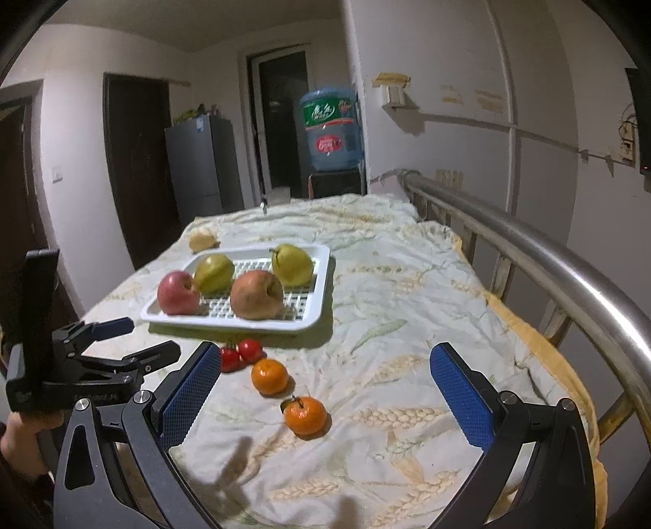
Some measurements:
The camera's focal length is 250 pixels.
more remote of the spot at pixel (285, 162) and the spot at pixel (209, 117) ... the spot at pixel (285, 162)
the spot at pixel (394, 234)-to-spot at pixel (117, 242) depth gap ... 2.6 feet
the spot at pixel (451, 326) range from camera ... 1.0 feet
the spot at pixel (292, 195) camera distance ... 9.5 feet
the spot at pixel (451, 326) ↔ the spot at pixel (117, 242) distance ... 6.6 feet
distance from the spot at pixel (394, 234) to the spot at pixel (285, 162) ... 8.1 feet
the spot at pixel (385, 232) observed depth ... 2.0 feet
